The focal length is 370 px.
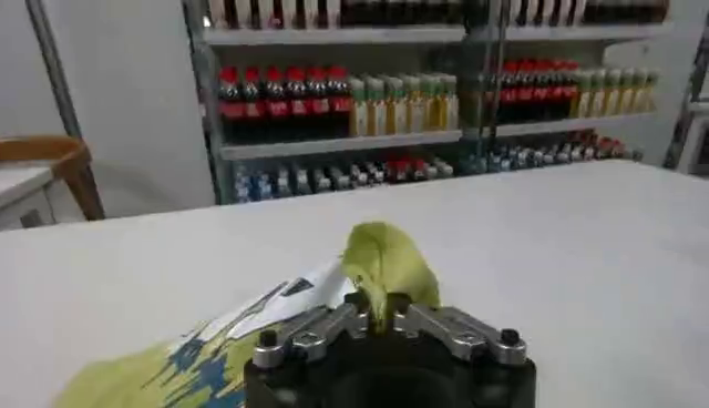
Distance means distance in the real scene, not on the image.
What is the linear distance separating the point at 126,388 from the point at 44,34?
183.6 cm

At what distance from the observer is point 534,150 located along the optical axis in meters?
1.702

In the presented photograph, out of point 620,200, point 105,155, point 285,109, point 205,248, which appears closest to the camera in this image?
point 205,248

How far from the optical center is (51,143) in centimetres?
135.1

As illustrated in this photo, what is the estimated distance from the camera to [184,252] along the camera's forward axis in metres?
0.425

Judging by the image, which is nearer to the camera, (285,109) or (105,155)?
(285,109)

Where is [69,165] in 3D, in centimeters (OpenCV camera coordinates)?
(-90.3, -13.5, 114.1)

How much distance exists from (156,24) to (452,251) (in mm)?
1691

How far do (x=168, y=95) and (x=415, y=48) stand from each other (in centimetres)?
113.2

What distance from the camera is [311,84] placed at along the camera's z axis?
4.105ft

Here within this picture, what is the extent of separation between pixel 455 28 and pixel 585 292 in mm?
1235

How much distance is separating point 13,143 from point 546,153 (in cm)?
216.0

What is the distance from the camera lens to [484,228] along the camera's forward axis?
45.7 cm

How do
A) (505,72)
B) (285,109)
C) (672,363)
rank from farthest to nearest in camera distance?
(505,72), (285,109), (672,363)

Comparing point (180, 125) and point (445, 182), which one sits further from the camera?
point (180, 125)

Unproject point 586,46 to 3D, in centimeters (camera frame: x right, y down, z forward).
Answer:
(118.4, -83.3, 185.8)

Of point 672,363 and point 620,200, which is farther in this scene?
point 620,200

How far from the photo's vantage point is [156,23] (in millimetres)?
1536

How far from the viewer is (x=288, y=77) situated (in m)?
1.257

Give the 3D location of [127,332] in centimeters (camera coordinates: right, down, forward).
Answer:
(-18.9, 10.2, 30.0)

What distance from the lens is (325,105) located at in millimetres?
1269

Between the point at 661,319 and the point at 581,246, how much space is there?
0.125 m

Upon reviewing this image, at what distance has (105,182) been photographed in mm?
1709
